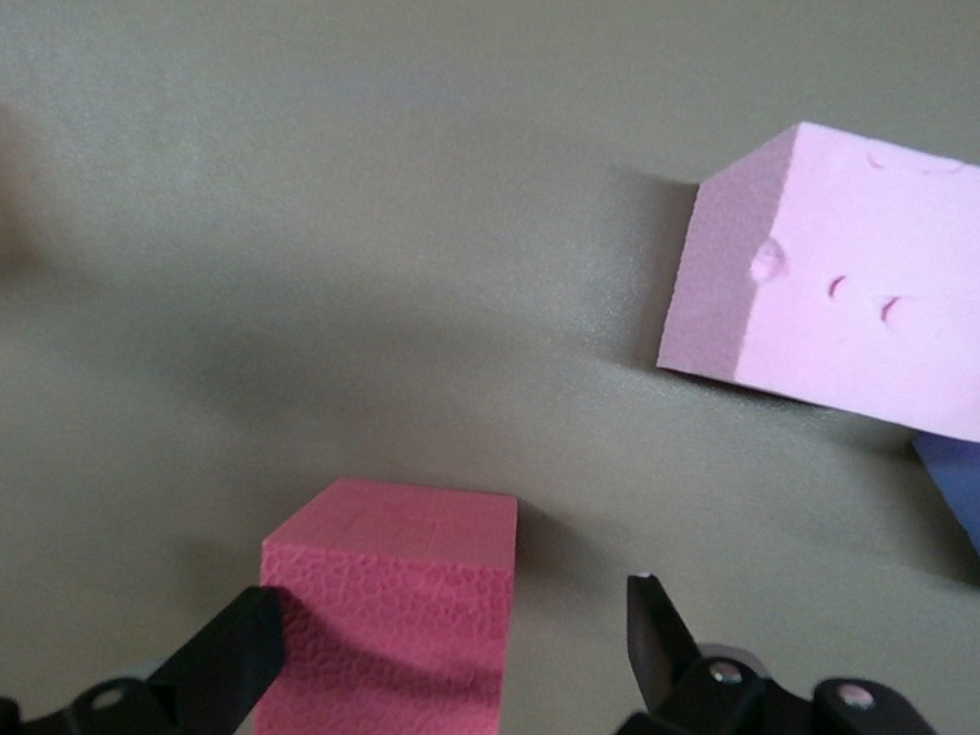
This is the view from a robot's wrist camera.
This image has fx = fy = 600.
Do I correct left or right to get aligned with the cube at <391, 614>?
left
